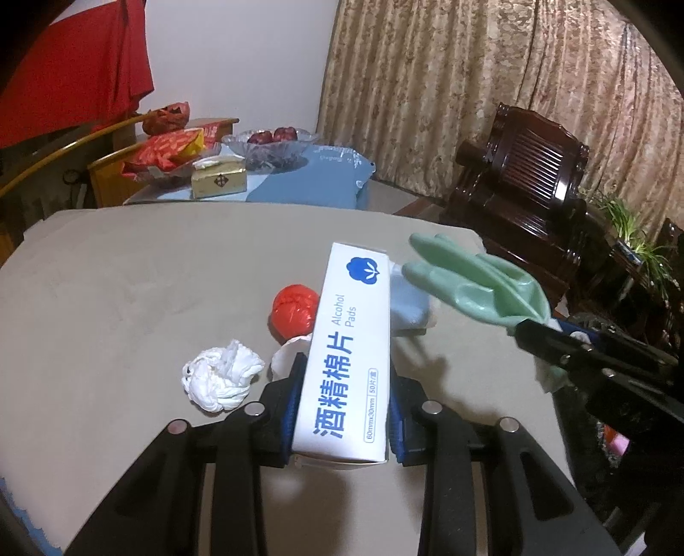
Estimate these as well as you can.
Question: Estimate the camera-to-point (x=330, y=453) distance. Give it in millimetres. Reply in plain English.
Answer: Measured from the camera, point (x=330, y=453) is 71 millimetres away.

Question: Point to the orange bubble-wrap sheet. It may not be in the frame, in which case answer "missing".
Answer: missing

